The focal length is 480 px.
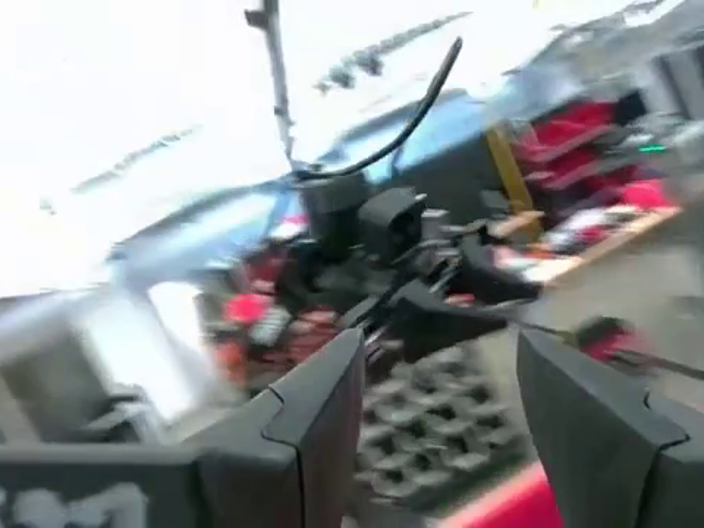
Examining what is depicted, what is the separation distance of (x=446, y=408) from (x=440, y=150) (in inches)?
123.43

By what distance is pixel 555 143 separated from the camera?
14.542 ft

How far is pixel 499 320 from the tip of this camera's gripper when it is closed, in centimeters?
25.3

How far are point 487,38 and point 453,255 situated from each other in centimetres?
477.6

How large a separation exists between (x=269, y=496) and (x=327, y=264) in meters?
0.423

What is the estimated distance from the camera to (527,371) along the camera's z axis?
96mm

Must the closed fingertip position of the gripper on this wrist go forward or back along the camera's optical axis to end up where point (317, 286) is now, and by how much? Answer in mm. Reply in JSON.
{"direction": "forward", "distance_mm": 368}

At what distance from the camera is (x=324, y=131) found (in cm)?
456.9

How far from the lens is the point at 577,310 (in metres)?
3.456

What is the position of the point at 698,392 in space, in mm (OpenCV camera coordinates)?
(1570, 582, 2004)

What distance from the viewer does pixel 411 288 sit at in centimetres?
37.1

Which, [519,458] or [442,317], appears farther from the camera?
[519,458]

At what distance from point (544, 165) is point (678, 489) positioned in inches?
191.10

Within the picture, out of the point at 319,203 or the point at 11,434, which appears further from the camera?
the point at 11,434

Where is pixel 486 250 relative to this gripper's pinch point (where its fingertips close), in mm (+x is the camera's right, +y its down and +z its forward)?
(99, -31, 305)

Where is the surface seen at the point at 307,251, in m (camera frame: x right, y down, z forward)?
(-0.043, -0.012, 0.476)

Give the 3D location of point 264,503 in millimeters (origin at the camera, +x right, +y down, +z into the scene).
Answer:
(-9, 25, 49)

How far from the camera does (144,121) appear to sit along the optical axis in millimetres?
3791

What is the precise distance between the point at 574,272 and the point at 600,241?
286 mm

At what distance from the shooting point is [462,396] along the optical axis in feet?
7.333

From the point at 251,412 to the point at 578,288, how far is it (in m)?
4.133

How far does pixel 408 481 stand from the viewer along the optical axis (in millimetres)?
2206

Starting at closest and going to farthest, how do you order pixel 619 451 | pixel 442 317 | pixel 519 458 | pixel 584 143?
pixel 619 451
pixel 442 317
pixel 519 458
pixel 584 143

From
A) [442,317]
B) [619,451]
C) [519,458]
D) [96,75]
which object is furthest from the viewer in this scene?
[96,75]

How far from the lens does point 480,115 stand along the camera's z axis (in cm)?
473.7

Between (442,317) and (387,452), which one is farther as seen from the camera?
(387,452)

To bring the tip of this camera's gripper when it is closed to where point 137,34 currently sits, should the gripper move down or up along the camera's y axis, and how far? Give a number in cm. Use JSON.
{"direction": "up", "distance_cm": 137.8}
